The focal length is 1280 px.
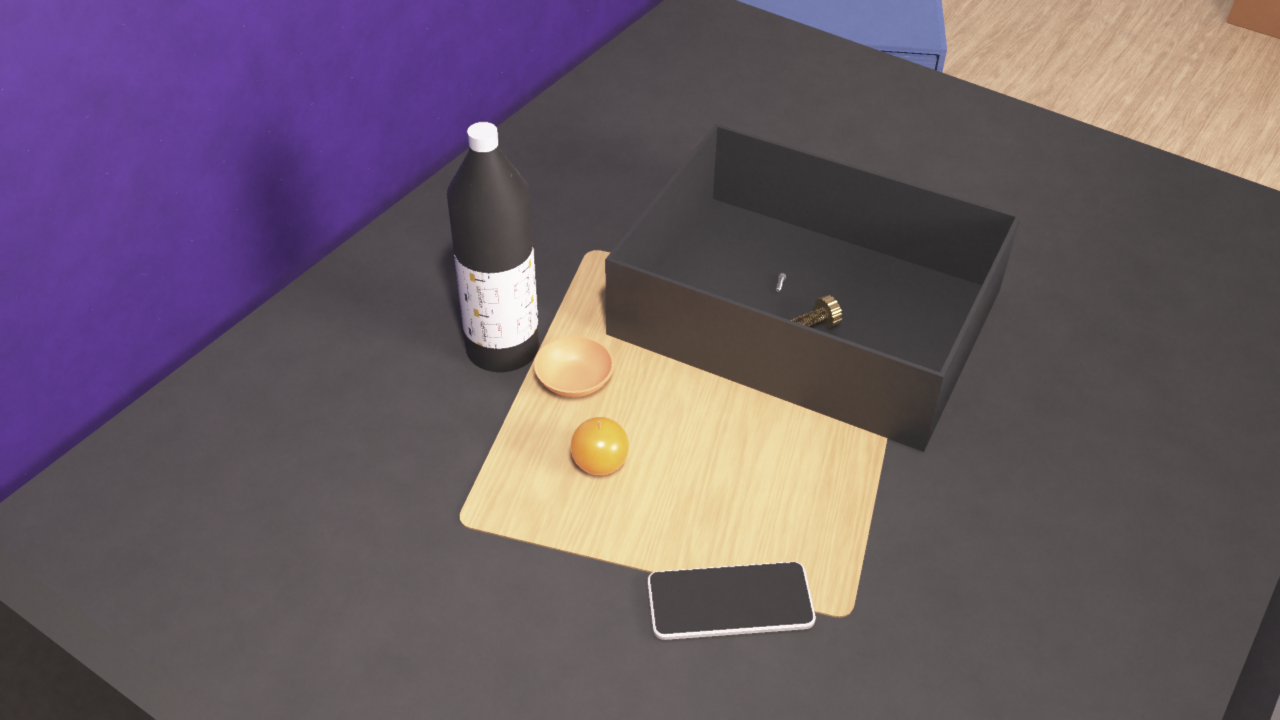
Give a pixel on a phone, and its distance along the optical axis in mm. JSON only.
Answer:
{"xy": [730, 600], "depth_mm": 1271}

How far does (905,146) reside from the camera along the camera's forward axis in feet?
5.986

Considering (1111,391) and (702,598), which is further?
(1111,391)

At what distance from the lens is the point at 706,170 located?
1.663 meters

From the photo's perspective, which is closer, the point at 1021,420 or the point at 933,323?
the point at 1021,420

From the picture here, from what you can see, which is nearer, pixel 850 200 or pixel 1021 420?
pixel 1021 420

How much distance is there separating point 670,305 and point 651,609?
0.365 meters

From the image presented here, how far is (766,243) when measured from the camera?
1.663 metres

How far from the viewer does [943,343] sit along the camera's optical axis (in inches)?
60.50

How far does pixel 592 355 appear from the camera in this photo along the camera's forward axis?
1.503 m

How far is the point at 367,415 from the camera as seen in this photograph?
1.454 metres

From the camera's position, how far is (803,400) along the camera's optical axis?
145.8 centimetres

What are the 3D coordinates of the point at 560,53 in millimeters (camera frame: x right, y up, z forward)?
(-121, 468, 1957)

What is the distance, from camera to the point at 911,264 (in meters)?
1.637

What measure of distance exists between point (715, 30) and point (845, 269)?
595mm

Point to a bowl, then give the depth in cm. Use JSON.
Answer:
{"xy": [574, 365], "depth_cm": 150.3}

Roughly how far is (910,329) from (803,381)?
7.67 inches

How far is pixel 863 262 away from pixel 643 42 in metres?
0.597

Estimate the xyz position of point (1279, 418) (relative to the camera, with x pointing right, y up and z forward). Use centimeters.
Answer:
(73.1, -6.7, 146.4)
